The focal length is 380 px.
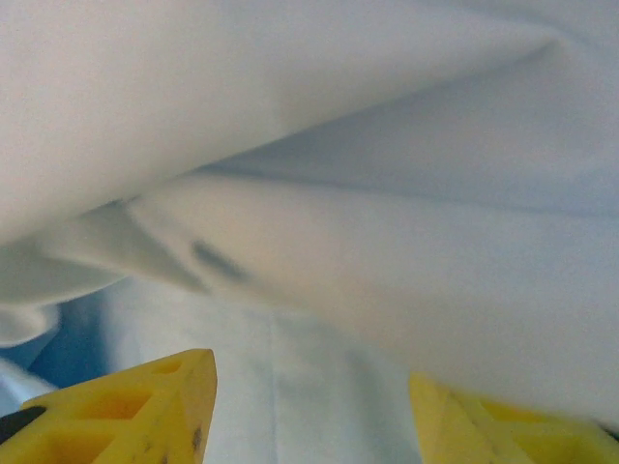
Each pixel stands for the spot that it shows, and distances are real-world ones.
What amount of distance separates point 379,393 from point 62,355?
0.11 m

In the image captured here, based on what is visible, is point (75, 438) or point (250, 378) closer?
point (75, 438)

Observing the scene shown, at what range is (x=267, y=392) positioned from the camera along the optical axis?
5.21 inches

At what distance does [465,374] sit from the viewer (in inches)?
2.97

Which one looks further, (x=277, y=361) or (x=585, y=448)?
(x=277, y=361)

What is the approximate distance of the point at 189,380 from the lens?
0.08m

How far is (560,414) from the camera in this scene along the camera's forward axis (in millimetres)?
63

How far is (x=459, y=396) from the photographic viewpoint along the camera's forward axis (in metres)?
0.07

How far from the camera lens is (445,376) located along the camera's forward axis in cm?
7.6

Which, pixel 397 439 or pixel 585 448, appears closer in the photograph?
pixel 585 448

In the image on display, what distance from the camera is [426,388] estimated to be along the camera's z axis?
8.2 centimetres

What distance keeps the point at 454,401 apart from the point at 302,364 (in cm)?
6.4

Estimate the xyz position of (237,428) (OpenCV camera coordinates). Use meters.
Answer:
(-0.026, 0.073, 0.141)

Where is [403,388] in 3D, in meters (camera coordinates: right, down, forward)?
(0.029, 0.047, 0.113)

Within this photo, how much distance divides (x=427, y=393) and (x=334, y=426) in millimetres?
56

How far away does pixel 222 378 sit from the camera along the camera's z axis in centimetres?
13.6

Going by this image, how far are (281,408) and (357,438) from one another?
0.03 m
